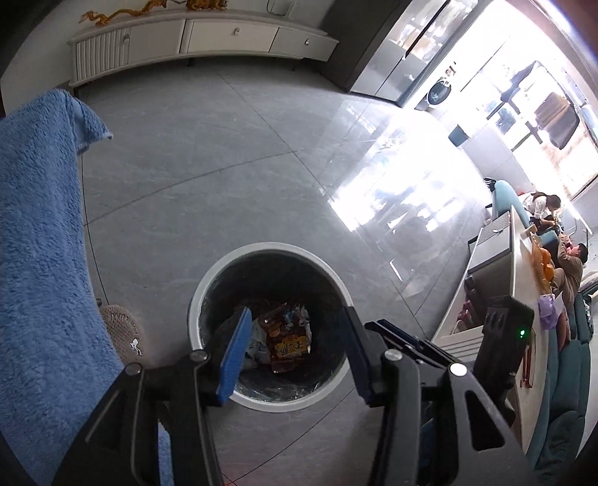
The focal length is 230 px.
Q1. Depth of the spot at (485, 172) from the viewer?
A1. Somewhere near 246.8 centimeters.

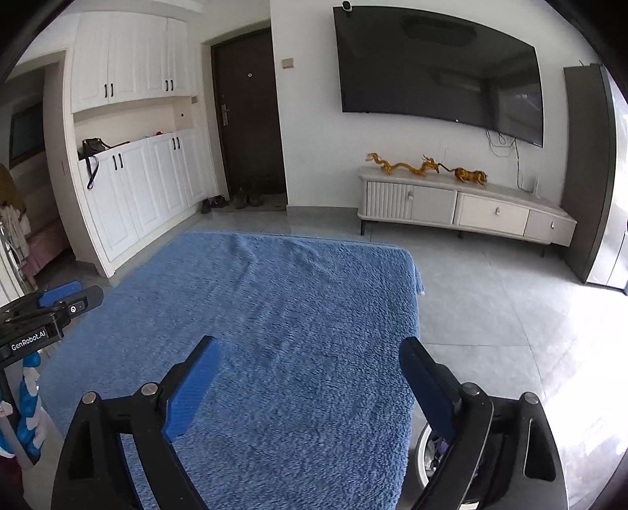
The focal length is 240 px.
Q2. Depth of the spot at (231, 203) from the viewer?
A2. Somewhere near 243.0 centimeters.

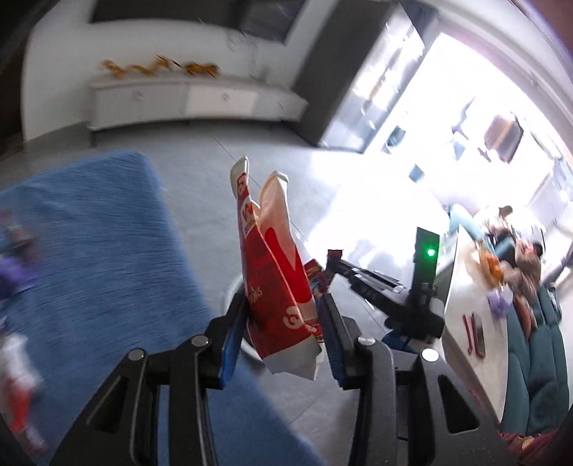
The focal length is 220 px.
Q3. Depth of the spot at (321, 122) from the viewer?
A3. Somewhere near 178.2 centimeters.

